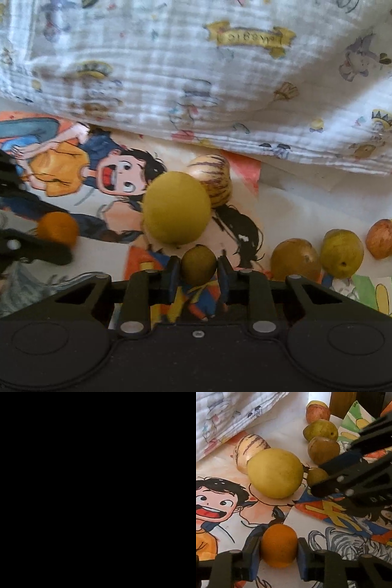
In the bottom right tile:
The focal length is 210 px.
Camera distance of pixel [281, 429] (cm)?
43.7 centimetres
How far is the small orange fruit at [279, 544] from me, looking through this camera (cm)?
13.3 centimetres
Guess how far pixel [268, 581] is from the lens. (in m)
0.140 metres
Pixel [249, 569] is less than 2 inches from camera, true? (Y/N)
N
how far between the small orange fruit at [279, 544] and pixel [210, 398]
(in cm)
16.4 centimetres
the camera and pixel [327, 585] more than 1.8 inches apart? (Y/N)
Y
